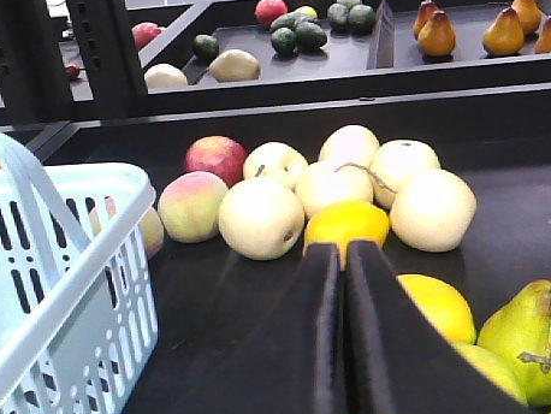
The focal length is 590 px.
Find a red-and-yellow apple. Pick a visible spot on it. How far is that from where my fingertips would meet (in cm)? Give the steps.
Where the fingertips would meet: pixel (339, 285), depth ≈ 12.0 cm
Red-and-yellow apple: pixel (189, 202), depth ≈ 62.6 cm
Forward = object depth - fingertip depth = 62.6 - 12.0 = 50.6 cm
Right of the fingertips ≈ -15.7 cm
Down from the fingertips ≈ 3.9 cm
Straight-line distance = √(forward² + right² + down²) = √(50.6² + (-15.7)² + 3.9²) = 53.1 cm
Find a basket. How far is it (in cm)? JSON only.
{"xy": [58, 330], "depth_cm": 34.6}
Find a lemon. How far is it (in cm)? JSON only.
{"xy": [440, 302], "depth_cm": 43.9}
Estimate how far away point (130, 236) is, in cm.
44.1
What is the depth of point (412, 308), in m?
0.09
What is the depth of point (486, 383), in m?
0.07
